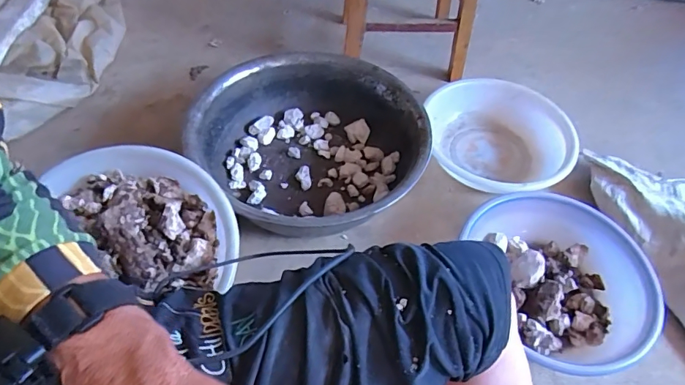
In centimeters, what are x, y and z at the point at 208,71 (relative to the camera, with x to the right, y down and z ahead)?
(-33.2, -30.1, 114.1)

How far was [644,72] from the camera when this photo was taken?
117.1 cm

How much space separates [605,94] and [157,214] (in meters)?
1.057

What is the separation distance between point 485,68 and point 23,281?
116.6cm

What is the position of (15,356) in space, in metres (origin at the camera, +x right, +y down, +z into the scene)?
(-0.152, 0.076, 0.214)

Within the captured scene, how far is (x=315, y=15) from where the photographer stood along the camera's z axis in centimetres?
130.8

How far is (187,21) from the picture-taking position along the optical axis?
1.278 metres

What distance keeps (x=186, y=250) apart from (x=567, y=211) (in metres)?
0.649

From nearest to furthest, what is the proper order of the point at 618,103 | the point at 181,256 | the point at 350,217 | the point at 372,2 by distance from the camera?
the point at 181,256, the point at 350,217, the point at 618,103, the point at 372,2

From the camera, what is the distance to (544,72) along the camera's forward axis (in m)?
1.201

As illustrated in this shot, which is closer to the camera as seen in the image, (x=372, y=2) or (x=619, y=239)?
(x=619, y=239)

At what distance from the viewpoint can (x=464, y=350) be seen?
37.1cm

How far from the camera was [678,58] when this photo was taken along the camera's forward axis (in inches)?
47.00

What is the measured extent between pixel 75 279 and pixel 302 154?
0.746 m

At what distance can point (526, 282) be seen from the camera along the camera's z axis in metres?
0.769

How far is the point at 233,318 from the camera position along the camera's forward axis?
36.3 centimetres

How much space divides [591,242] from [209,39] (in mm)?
1024

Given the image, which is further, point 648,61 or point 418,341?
point 648,61

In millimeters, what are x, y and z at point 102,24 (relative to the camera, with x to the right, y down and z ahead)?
(-616, -432, 1181)

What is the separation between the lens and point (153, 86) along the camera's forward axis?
110.8 centimetres

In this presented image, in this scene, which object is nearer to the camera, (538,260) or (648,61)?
(538,260)

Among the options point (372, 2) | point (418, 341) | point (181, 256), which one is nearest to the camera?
point (418, 341)

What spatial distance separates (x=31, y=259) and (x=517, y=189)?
2.541 feet
